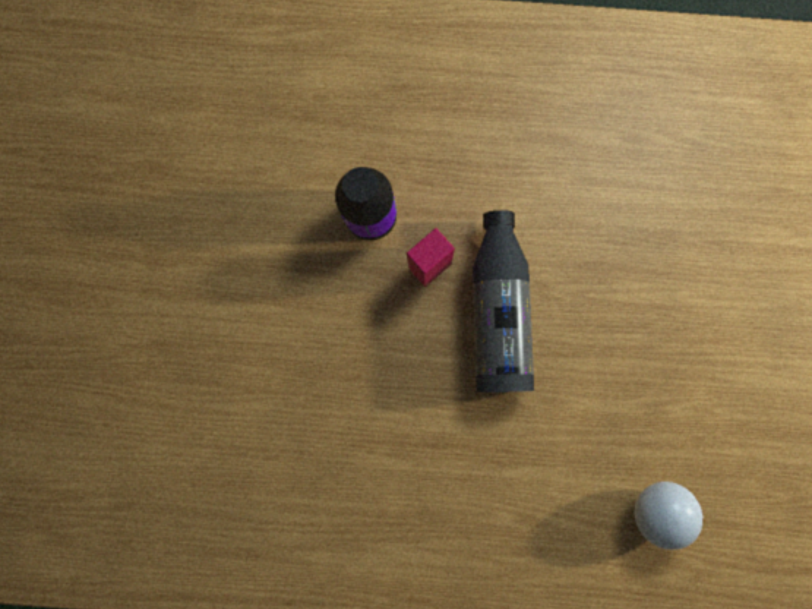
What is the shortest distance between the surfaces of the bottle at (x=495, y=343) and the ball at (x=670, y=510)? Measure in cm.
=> 12.8
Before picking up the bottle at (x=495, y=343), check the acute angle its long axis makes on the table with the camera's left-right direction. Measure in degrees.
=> 89
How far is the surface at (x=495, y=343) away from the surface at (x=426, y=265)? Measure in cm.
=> 9.3
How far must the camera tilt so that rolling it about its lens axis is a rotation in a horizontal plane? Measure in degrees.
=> 7
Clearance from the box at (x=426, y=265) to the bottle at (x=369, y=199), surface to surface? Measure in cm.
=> 3.9
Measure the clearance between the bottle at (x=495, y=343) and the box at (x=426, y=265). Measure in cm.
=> 1.9
